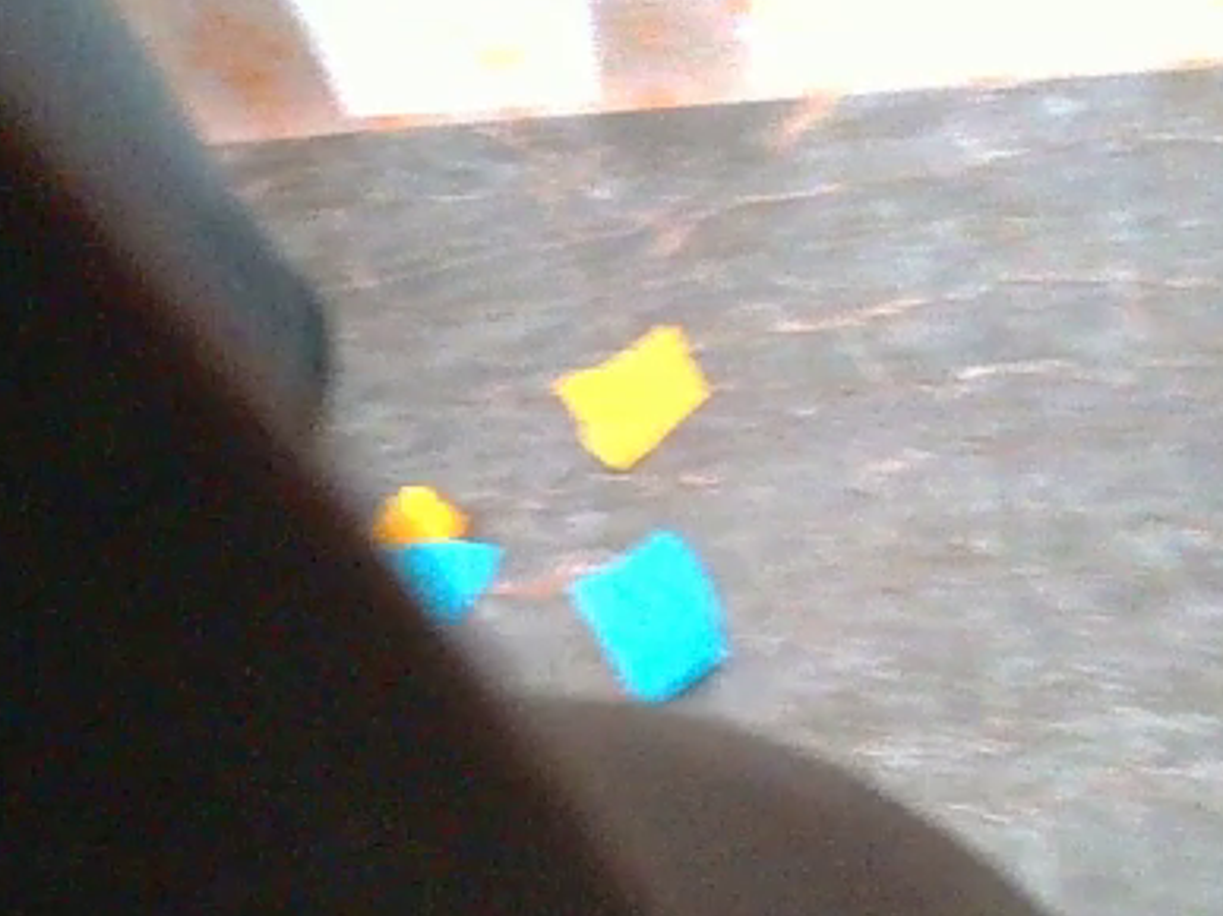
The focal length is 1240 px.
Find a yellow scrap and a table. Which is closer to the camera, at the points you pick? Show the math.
Yellow scrap: pixel (633, 396), depth ≈ 44.5 cm
Table: pixel (1183, 500), depth ≈ 35.6 cm
Comparison: 35.6 < 44.5
Closer: table
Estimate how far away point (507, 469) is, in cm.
44.5
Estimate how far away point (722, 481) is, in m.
0.41
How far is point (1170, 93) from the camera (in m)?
0.45
